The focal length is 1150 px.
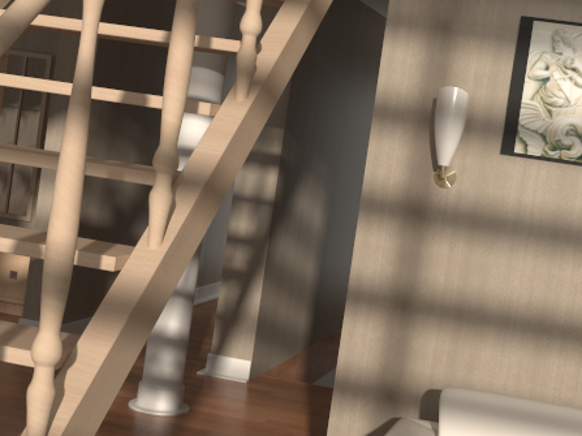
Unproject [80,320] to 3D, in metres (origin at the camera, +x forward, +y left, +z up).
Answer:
(7.26, 1.29, -0.63)

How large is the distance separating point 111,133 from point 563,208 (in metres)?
3.92

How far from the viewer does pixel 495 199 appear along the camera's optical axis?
4.04 metres

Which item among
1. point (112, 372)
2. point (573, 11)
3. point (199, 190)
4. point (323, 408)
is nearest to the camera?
point (112, 372)

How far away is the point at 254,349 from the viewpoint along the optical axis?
6731 mm

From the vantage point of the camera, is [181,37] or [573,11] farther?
[573,11]

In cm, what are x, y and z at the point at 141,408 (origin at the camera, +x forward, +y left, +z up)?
(581, 73, -93)

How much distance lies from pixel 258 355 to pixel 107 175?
431 cm

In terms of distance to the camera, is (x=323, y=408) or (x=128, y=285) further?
(x=323, y=408)

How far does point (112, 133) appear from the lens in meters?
7.29

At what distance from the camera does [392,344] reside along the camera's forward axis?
4.17 metres

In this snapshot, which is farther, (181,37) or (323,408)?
(323,408)

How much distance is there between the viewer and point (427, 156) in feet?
13.5

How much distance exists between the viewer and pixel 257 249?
668 cm

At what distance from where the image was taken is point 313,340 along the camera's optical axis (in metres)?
8.06

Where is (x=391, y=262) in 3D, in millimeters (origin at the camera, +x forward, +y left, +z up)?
(4157, -362, -160)

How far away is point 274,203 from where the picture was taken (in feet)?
21.8

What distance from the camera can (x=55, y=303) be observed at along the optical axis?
2060mm

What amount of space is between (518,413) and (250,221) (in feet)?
10.7

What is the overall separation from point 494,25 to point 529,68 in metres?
0.20

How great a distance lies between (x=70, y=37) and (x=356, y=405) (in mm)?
3589

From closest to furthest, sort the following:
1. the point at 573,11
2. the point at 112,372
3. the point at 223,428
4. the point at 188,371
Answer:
the point at 112,372
the point at 573,11
the point at 223,428
the point at 188,371

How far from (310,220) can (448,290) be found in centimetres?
342
